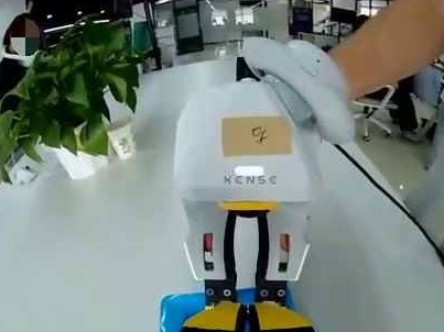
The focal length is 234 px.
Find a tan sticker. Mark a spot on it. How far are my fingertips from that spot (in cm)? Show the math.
Where the fingertips would meet: at (252, 309), depth ≈ 11.6 cm
Tan sticker: at (255, 134), depth ≈ 8.6 cm
Ahead = object depth - fingertip depth = 8.6 - 11.6 = -3.0 cm
Right of the fingertips ≈ 0.0 cm
Down from the fingertips ≈ -8.3 cm
Straight-line distance = √(ahead² + right² + down²) = √((-3.0)² + 0.0² + (-8.3)²) = 8.8 cm
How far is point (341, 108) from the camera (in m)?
0.086
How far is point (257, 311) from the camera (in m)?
0.108
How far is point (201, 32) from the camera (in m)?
4.232
